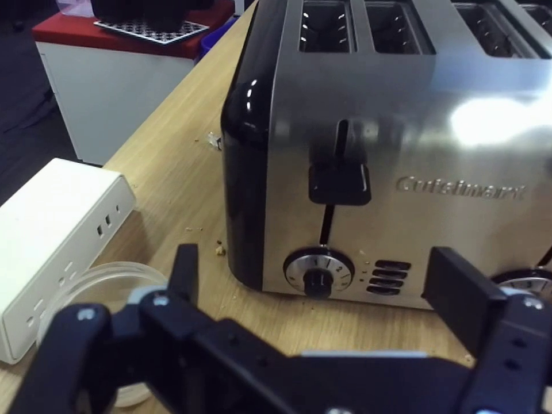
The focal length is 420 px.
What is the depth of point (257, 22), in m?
0.313
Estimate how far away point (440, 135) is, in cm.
23.1
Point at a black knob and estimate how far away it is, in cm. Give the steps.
Pixel: (317, 278)
Endpoints: (318, 269), (318, 298)
Size in the image = 298 - 269 = 29 px
True size: about 2.0 cm
Distance from the camera = focal length * true size / size in the image = 420 * 2.0 / 29 = 29.0 cm
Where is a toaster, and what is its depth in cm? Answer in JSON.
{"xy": [414, 108], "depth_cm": 23.2}
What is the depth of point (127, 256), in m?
0.382
